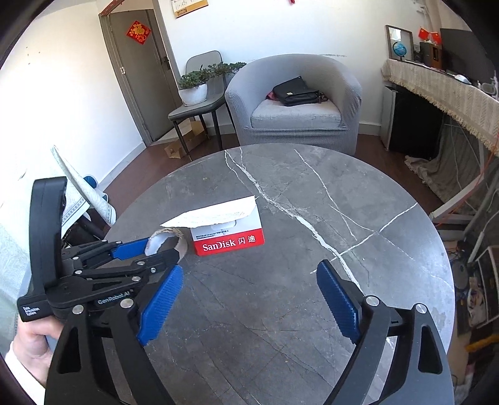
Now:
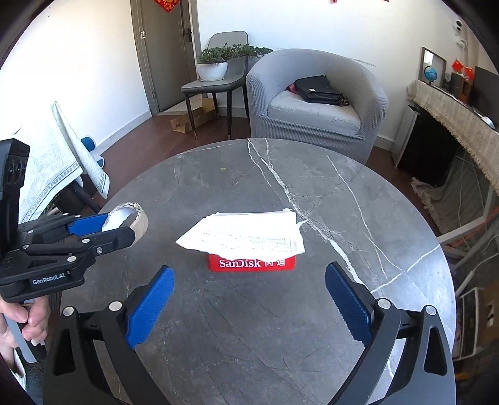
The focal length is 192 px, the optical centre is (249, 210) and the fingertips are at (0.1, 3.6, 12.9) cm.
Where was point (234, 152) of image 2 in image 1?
[213, 163]
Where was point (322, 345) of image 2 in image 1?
[297, 305]
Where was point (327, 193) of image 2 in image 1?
[293, 179]
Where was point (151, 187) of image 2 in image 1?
[148, 204]
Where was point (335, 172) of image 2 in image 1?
[301, 161]
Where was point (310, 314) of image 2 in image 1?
[281, 279]
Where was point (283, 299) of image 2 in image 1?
[256, 268]
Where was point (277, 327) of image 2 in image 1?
[253, 292]
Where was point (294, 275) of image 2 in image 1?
[265, 248]
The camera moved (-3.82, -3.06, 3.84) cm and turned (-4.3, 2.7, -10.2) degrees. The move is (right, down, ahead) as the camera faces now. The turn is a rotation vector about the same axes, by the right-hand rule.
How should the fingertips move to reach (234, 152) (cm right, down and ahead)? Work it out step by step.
Match in image 1: (213, 163)
Lens distortion: small
With the camera's turn undone = (213, 163) rotated by (4.3, -2.7, 10.2) degrees = (213, 140)
Parallax in x = 213 - 234 = -21 px
Pixels from centre = 213 - 249 = -36 px
Depth = (focal length * move right - pixels from centre * move ahead) / parallax = (192 * (-3.82) - (-36) * 3.84) / (-21) = (-733.44 - (-138.24)) / (-21) = -595.2 / (-21) = 28.3 cm
Right of the camera ~ -2.2 cm
Down from the camera ~ -8.9 cm
From the fingertips = (right, down, depth) - fingertips = (-2.2, -8.9, 28.3) - (0.1, 3.6, 12.9) = (-2.3, -12.5, 15.4) cm
Between the fingers? no
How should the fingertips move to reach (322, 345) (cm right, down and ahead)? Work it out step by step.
Match in image 1: (297, 305)
Lens distortion: too large to triangulate
Depth by eye ~ 11.4 cm
Right of the camera ~ 5.8 cm
Down from the camera ~ 10.6 cm
From the fingertips = (right, down, depth) - fingertips = (5.8, 10.6, 11.4) - (0.1, 3.6, 12.9) = (5.7, 7.0, -1.5) cm
Between the fingers? no
